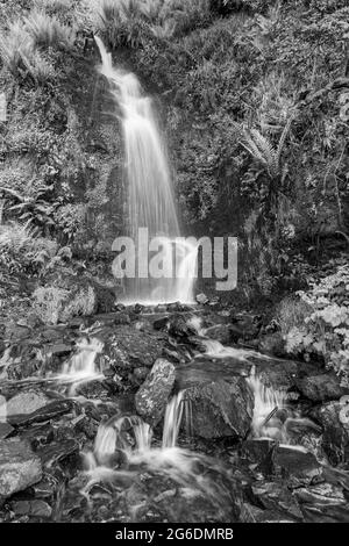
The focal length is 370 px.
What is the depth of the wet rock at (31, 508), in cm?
280.9
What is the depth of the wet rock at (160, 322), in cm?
585.5
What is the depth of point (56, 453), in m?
3.436
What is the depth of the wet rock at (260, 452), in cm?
347.9
